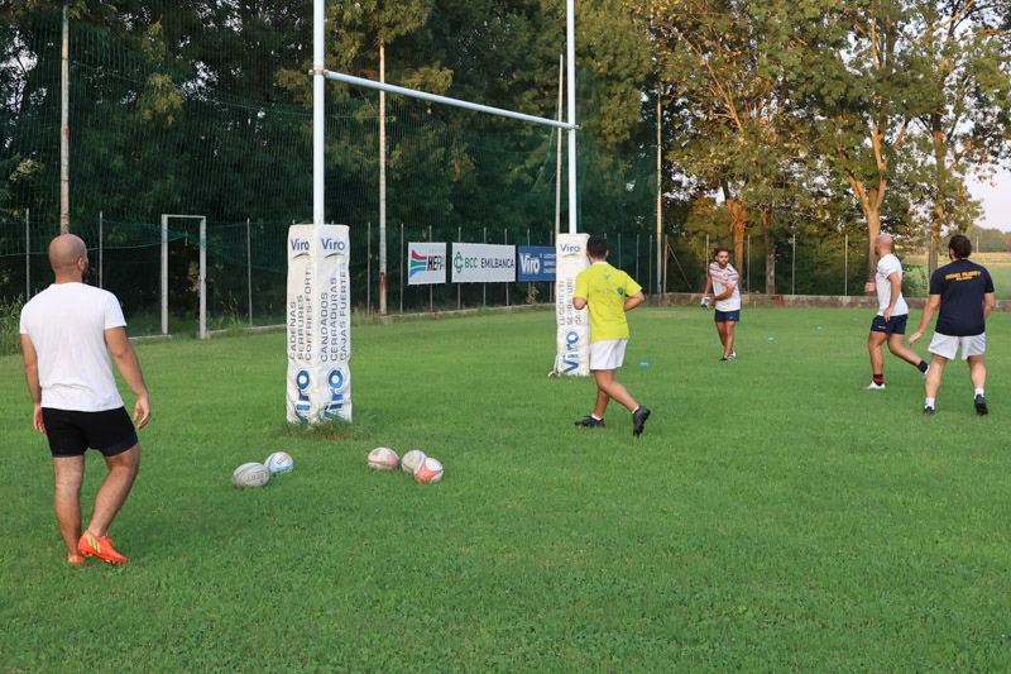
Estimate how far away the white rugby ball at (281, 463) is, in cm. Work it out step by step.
Edges: (264, 463), (294, 463)
Physical size ~ 22.1 cm
Size in pixels = 294 - 264 = 30 px
Focal length ~ 990 px
Depth = focal length * physical size / size in pixels = 990 * 22.1 / 30 = 729.3 cm
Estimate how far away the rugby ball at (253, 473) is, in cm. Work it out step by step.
Edges: (231, 477), (270, 474)
Physical size ~ 27.6 cm
Size in pixels = sqrt((270 - 231)**2 + (477 - 474)**2) = 39 px
Depth = focal length * physical size / size in pixels = 990 * 27.6 / 39 = 700.6 cm
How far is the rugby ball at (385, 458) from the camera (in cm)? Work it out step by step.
Edges: (366, 458), (399, 458)
Physical size ~ 24.6 cm
Size in pixels = 399 - 366 = 33 px
Depth = focal length * physical size / size in pixels = 990 * 24.6 / 33 = 738.0 cm
